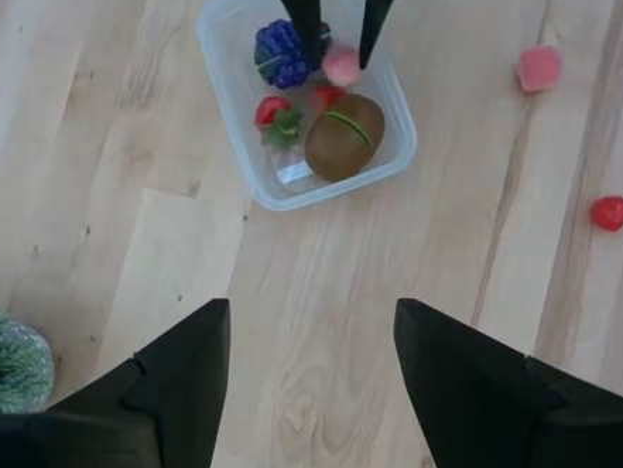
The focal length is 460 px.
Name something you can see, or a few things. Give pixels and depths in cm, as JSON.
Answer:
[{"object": "pink fruit", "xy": [342, 65], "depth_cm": 34.8}]

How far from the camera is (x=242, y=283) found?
366 mm

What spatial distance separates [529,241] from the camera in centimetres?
35.7

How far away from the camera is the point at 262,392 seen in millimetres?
355

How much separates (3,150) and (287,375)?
12.65 inches

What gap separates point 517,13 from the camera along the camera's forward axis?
0.379 meters

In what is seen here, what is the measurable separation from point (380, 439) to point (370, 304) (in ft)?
0.331

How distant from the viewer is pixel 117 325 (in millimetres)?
367

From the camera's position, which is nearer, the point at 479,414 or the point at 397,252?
the point at 479,414

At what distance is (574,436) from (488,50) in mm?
381

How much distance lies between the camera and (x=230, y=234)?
0.371m

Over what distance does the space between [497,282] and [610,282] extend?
0.079 meters

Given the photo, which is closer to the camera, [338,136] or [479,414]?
[479,414]

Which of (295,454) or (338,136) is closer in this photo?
(338,136)

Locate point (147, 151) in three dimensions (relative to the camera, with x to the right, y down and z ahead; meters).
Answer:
(-0.141, -0.070, 0.383)

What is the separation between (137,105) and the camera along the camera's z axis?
38.9 cm

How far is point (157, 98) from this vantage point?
0.388 meters

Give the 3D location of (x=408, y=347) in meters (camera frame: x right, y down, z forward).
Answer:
(0.020, 0.024, 0.098)
